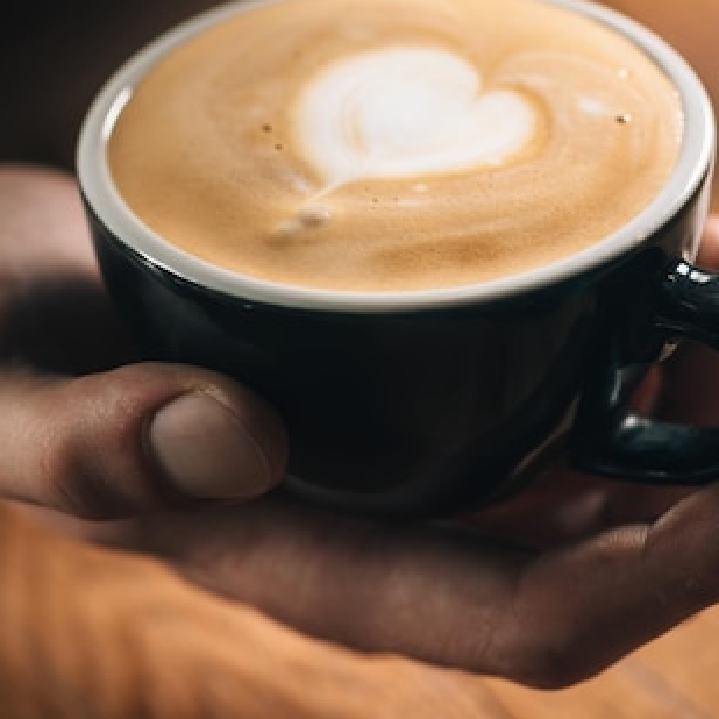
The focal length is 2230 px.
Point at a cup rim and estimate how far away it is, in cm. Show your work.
Location: (394, 301)
Edge pixels: (77, 175), (715, 138)
Size in the image = √((715 − 77)² + (175 − 138)²) = 639 px
Real size ≈ 10.5 cm
Depth = focal length × real size / size in the image = 2230 × 10.5 / 639 = 36.6 cm
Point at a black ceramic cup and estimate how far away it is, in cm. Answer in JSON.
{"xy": [468, 343], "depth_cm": 34.7}
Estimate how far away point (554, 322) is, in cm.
35.0
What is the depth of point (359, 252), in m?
0.36
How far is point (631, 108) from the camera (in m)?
0.39
